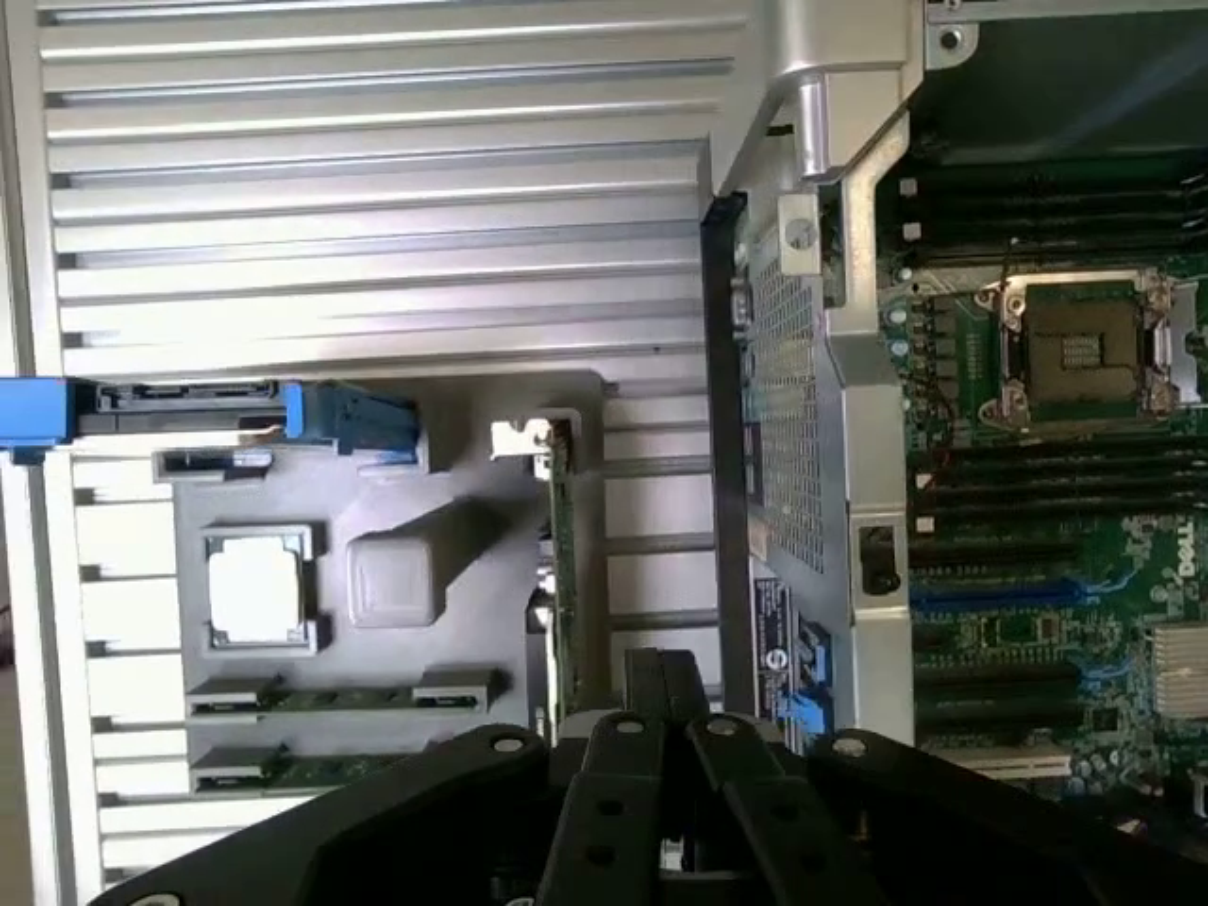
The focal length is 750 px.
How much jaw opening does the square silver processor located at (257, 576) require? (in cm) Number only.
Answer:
5
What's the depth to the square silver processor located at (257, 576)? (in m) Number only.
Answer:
0.36
